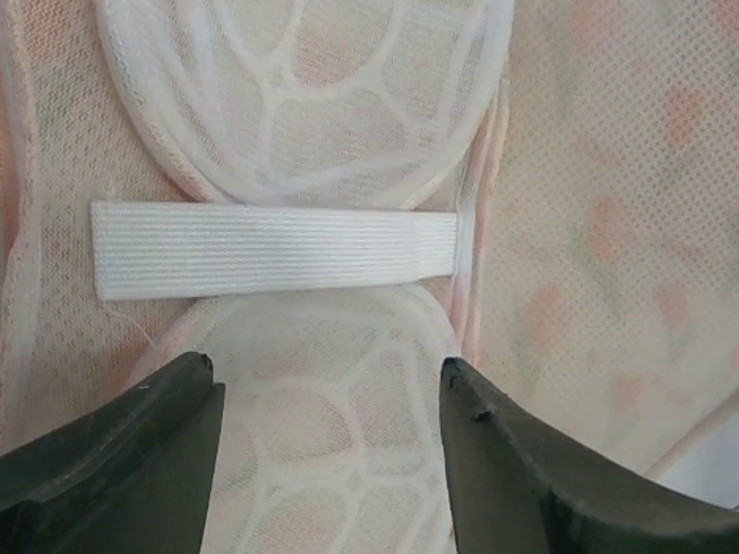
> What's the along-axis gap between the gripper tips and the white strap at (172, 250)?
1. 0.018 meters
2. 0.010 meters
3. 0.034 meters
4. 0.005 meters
3. 0.034 meters
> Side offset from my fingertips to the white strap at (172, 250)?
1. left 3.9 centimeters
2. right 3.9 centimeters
1. left 3.9 centimeters
